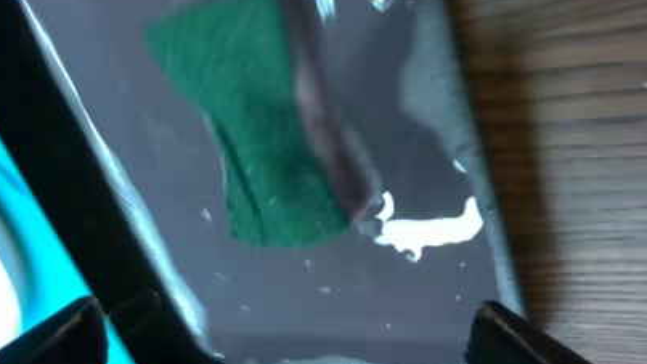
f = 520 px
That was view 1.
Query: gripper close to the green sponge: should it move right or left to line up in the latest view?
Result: Left.
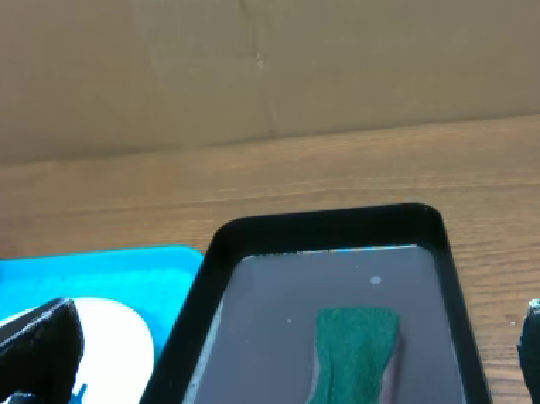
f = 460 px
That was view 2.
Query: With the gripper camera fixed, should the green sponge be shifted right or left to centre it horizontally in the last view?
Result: Left.
